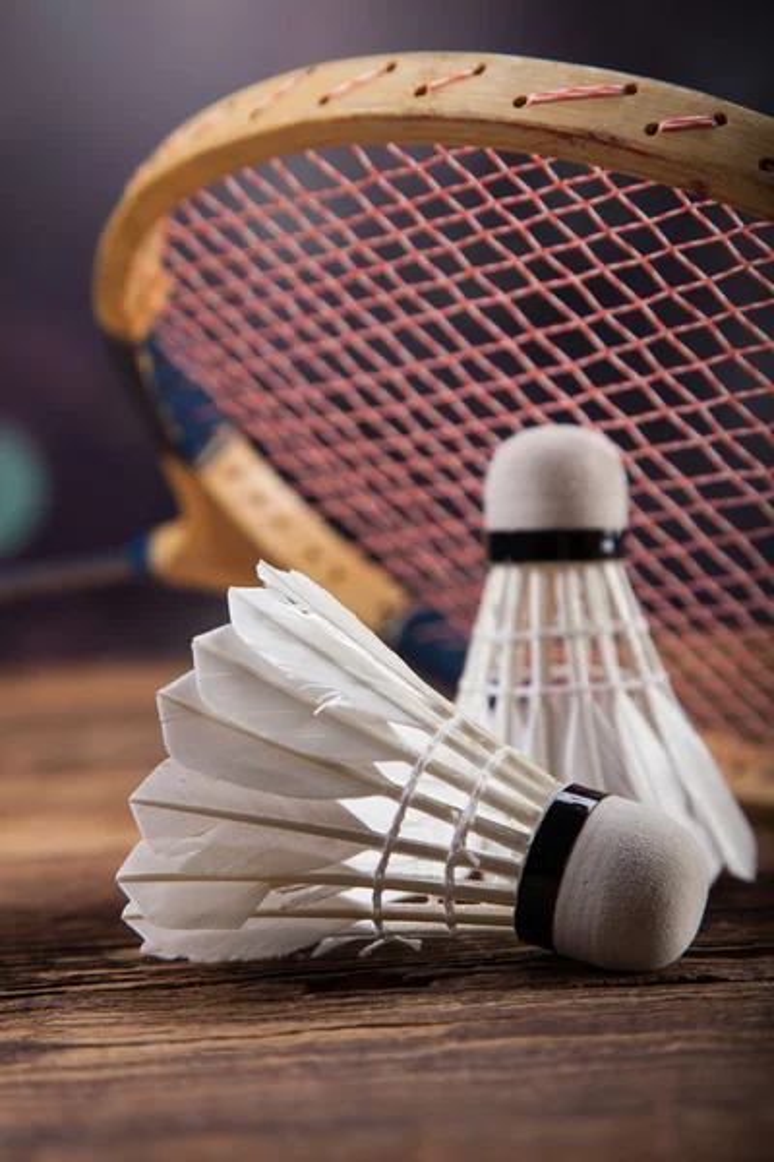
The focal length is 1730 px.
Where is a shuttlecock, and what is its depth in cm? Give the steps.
Pixel: (374, 810)
Endpoints: (171, 752), (699, 903)
Size in the image = √((699 − 171)² + (903 − 752)²) = 549 px
Real size ≈ 8.7 cm
Depth = focal length × real size ÷ size in the image = 1730 × 8.7 ÷ 549 = 27.4 cm
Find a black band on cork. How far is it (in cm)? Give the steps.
Pixel: (550, 862)
Endpoints: (525, 942), (577, 785)
Size in the image = √((577 − 525)² + (942 − 785)²) = 165 px
Real size ≈ 2.6 cm
Depth = focal length × real size ÷ size in the image = 1730 × 2.6 ÷ 165 = 27.3 cm
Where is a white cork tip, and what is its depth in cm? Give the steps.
Pixel: (629, 889)
Endpoints: (608, 967), (653, 810)
Size in the image = √((653 − 608)² + (967 − 810)²) = 163 px
Real size ≈ 2.5 cm
Depth = focal length × real size ÷ size in the image = 1730 × 2.5 ÷ 163 = 26.5 cm
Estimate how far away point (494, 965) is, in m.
0.286
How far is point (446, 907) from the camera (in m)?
0.276
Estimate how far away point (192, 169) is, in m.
0.333
